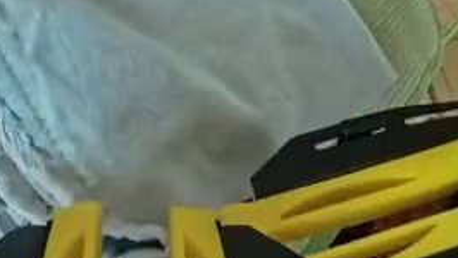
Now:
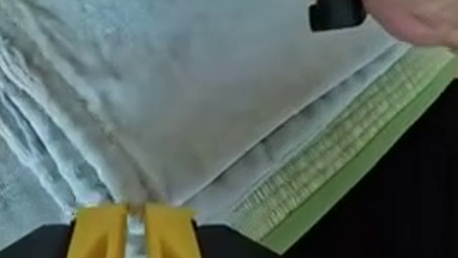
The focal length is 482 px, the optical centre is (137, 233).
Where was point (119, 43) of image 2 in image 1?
[126, 151]
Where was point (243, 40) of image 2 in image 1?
[238, 130]
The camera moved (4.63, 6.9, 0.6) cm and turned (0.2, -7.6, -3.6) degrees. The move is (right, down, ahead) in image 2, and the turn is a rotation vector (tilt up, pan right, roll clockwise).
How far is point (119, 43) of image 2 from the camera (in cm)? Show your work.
Match in image 1: (126, 151)
Lens distortion: too large to triangulate
Depth ≈ 28.6 cm
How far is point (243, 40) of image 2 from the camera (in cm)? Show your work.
Match in image 1: (238, 130)
Lens distortion: too large to triangulate
Depth ≈ 32.0 cm
